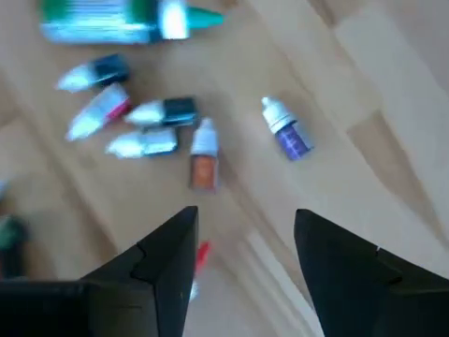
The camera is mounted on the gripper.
how far forward along the approach axis is the small purple bottle at (287, 133) relative to the finger tips

0.10 m.

How far do you have to raise or lower the gripper, in its own frame, to point straight at the small purple bottle at (287, 133)?

Up by 0.01 m.

From the jaws, how far left or right is the small purple bottle at (287, 133)?

Right by 0.03 m.

